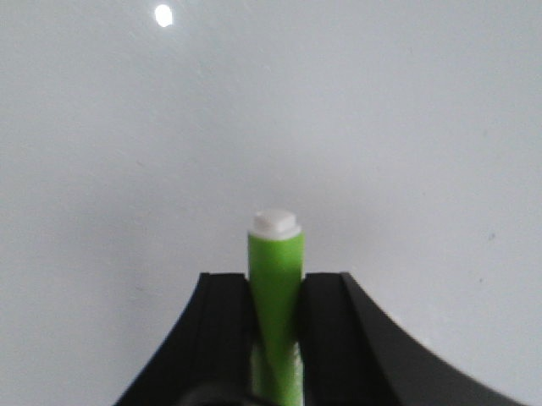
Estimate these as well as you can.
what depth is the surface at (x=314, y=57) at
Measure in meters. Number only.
0.212
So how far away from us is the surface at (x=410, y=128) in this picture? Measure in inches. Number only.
8.2
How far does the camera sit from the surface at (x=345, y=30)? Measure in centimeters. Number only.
21.3
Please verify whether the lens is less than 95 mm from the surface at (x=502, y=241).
No
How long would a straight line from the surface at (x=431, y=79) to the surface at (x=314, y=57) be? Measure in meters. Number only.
0.060
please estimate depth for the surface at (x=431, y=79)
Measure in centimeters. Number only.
21.1
